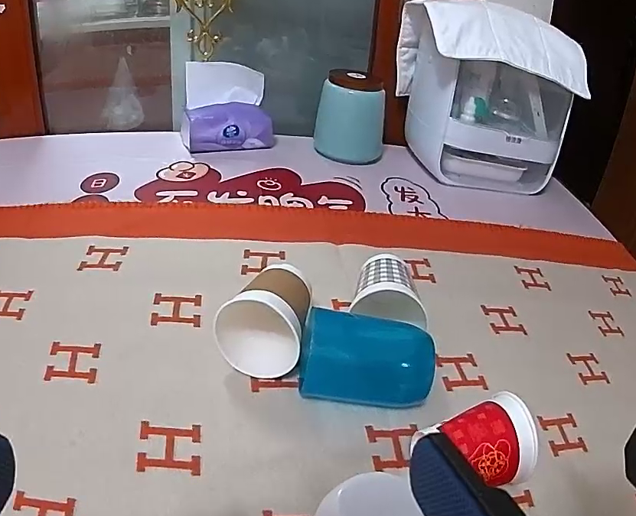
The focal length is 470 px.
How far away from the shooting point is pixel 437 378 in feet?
1.32

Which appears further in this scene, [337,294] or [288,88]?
[288,88]

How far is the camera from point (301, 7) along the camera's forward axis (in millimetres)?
723

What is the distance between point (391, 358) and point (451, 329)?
0.14m

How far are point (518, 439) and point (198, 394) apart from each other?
243 mm

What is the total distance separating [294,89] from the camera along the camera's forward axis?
81.0cm

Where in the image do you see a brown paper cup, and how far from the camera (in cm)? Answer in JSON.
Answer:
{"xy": [261, 322], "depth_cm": 35.6}

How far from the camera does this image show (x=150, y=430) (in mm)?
312

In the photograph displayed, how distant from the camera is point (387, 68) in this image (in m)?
0.78

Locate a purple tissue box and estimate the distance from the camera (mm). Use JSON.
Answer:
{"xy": [226, 123], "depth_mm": 699}

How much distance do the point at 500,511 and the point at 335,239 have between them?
482 millimetres

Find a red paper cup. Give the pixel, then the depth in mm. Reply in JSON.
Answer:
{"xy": [493, 448], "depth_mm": 284}

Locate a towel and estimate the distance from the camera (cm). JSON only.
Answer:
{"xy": [496, 36], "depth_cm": 59.6}

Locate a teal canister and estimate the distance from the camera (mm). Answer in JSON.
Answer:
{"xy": [349, 117], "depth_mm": 699}

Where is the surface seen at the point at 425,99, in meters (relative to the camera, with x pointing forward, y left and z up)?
(0.714, -0.180, 0.251)

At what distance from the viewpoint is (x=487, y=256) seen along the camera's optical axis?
0.58 m

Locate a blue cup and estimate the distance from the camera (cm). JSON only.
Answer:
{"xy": [366, 360], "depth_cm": 34.3}

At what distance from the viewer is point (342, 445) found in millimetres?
333

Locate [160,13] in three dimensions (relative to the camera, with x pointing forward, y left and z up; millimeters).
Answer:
(681, 237, 417)

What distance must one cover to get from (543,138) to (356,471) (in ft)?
2.06

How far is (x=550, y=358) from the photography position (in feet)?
1.48

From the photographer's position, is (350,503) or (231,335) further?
(231,335)

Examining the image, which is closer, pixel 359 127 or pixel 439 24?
pixel 439 24
